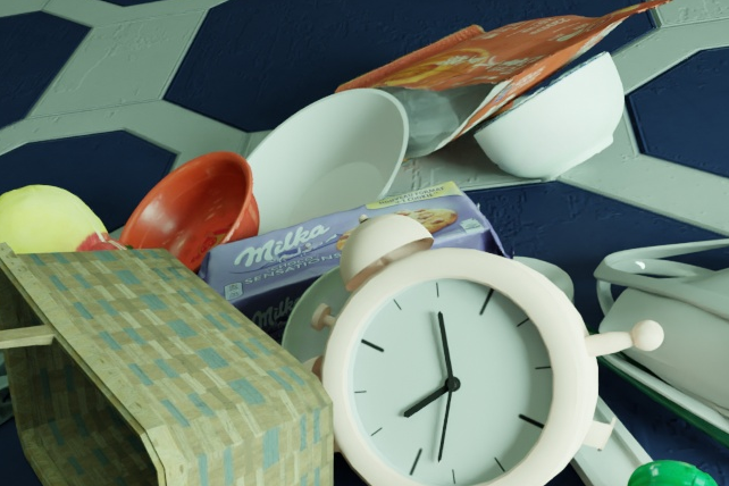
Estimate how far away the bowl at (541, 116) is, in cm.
79.0
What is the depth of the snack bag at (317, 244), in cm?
67.7
